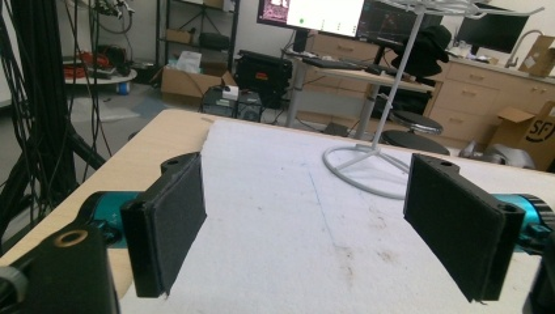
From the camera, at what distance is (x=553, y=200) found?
0.427 metres

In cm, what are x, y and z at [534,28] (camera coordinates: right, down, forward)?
(252.6, -125.2, 275.9)

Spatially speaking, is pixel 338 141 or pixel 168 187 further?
pixel 338 141

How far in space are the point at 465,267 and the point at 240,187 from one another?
0.749ft

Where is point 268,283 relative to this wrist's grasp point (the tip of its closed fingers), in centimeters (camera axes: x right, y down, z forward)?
(-1.5, 7.6, 7.2)

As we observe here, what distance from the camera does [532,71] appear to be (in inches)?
104.74

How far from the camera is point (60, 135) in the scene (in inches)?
36.88

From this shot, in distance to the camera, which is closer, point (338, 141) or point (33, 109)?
point (338, 141)

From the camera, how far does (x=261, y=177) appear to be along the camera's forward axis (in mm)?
314

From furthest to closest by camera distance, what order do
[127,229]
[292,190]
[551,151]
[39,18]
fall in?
[551,151], [39,18], [292,190], [127,229]

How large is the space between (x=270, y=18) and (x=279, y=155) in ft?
5.056

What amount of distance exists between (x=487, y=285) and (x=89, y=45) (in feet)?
9.334

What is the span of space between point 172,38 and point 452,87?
2.834 m

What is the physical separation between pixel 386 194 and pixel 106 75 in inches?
104.97

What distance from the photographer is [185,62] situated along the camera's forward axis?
2576mm

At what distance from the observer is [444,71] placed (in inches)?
105.86

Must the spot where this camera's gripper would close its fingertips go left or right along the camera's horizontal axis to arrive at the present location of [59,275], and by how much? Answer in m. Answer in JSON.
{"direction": "left", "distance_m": 0.047}

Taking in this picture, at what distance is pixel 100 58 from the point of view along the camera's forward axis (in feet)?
8.082

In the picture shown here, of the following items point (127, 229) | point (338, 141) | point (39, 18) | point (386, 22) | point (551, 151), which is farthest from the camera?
point (551, 151)

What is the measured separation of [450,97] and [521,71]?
69.5 cm

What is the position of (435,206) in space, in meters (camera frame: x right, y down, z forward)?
(0.050, 0.016, 0.088)

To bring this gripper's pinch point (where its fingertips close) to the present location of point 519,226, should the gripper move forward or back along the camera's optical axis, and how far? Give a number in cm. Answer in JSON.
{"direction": "back", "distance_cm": 4.8}

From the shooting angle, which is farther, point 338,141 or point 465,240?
point 338,141

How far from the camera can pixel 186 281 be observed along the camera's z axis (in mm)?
173

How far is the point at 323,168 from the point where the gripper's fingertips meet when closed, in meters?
0.259

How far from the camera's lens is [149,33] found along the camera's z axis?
2.842m

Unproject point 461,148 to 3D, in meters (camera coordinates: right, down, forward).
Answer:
(1.939, -0.079, 2.949)
